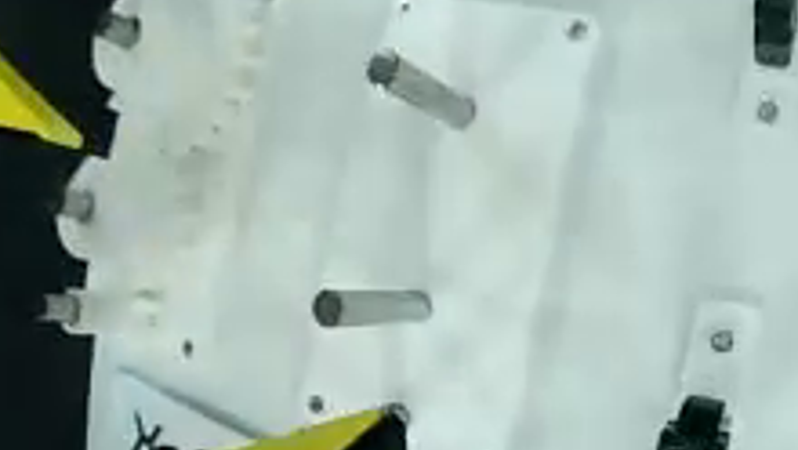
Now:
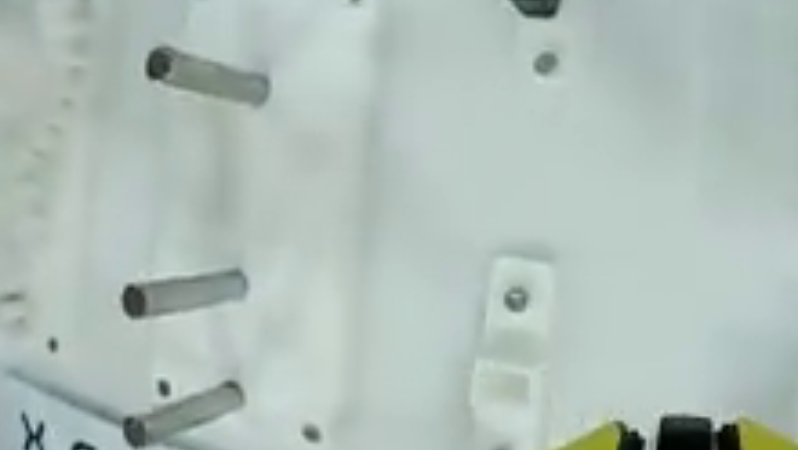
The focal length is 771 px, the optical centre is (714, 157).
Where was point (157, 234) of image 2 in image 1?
[325, 246]
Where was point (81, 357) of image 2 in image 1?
[220, 363]
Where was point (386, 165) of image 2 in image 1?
[594, 198]
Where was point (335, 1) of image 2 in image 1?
[553, 32]
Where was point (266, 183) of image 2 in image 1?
[461, 206]
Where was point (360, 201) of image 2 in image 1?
[564, 232]
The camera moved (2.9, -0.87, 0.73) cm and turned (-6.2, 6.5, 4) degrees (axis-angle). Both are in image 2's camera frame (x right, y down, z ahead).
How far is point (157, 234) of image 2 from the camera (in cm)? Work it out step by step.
Same point in image 1: (325, 246)
Lens distortion: too large to triangulate
Estimated depth: about 17.1 cm
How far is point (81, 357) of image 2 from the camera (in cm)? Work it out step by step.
Same point in image 1: (220, 363)
Lens distortion: too large to triangulate
Estimated depth: about 17.0 cm
